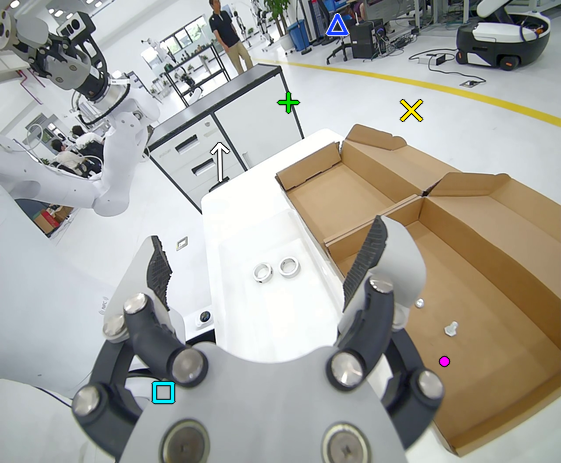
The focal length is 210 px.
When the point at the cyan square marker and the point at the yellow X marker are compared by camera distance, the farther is the point at the yellow X marker.
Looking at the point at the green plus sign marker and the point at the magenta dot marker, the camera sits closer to the point at the magenta dot marker.
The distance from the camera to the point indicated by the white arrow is 1053 mm.
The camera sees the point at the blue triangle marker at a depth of 3166 mm.
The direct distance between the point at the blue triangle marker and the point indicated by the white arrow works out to 3726 mm.
